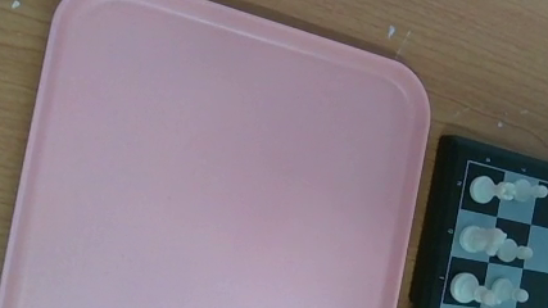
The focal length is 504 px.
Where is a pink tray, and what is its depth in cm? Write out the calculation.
Position in the image: (222, 207)
Endpoints: (13, 217), (398, 293)
Size in pixels = sqrt((398 - 13)^2 + (293 - 217)^2) = 392 px
Real size ≈ 22.3 cm
Distance = focal length * real size / size in pixels = 504 * 22.3 / 392 = 28.7 cm
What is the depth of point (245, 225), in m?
0.291
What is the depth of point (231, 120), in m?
0.285
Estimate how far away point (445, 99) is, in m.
0.340
